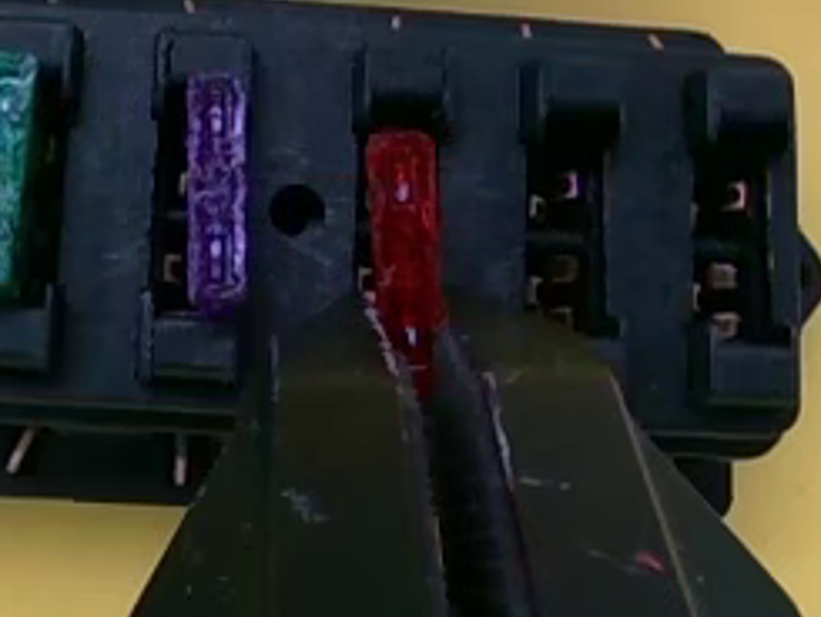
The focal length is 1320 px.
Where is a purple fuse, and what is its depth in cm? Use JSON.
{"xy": [216, 142], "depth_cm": 11.5}
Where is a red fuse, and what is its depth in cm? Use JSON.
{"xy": [397, 159], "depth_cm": 11.1}
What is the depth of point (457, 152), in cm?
11.9
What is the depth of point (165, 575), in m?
0.067
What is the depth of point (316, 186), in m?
0.117
